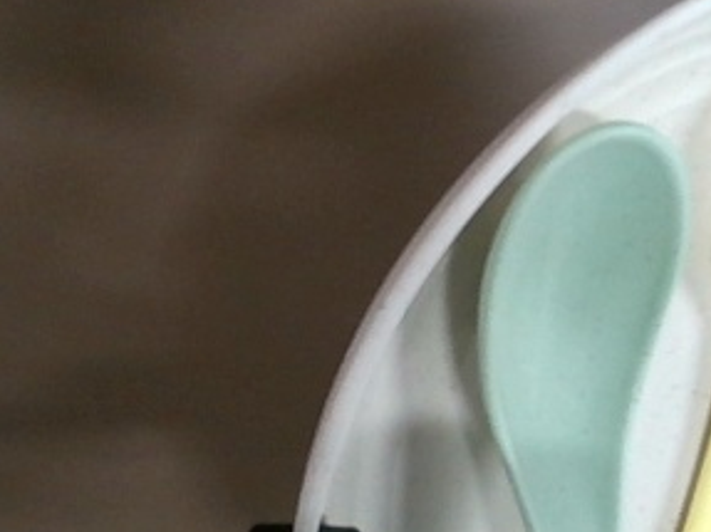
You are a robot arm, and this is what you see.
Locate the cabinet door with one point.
not in the image
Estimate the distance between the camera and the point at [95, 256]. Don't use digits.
twenty-two centimetres
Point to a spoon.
[575, 342]
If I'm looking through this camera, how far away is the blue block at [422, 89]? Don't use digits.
can't see any blue block
